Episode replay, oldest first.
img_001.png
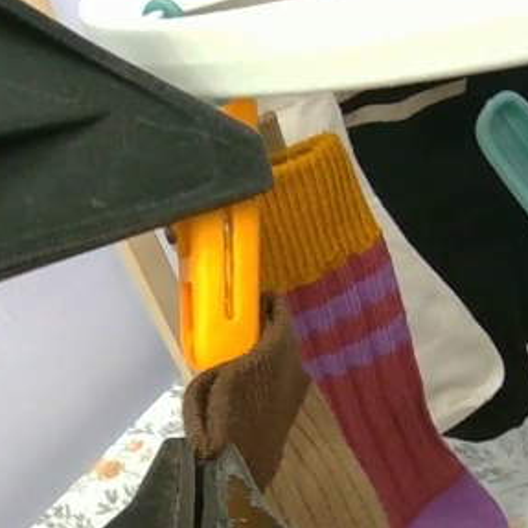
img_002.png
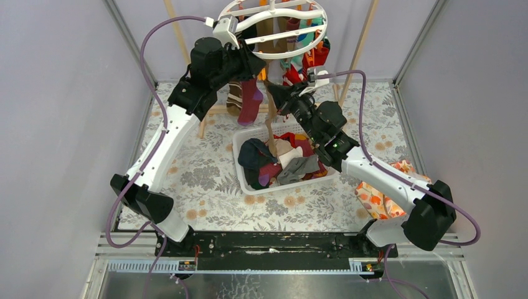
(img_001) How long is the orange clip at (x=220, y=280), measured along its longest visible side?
about 3.1 cm
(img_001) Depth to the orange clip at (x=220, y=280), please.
about 16.8 cm
